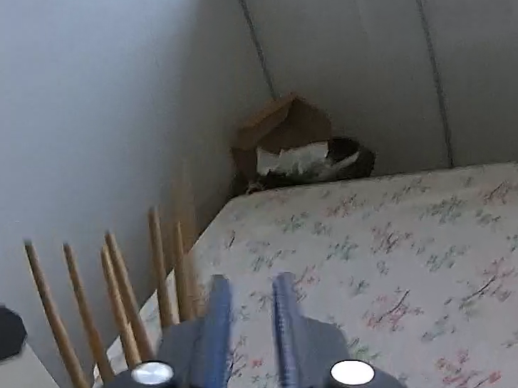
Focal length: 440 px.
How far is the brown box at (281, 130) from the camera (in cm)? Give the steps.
Real size ≈ 20.1 cm
Endpoints: (233, 156), (320, 110)
Size in pixels = √((320 − 233)² + (156 − 110)²) = 98 px
Depth = focal length × real size ÷ size in pixels = 440 × 20.1 ÷ 98 = 90.2 cm
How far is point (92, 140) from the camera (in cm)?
58.8
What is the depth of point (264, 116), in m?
0.887
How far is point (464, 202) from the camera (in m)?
0.476
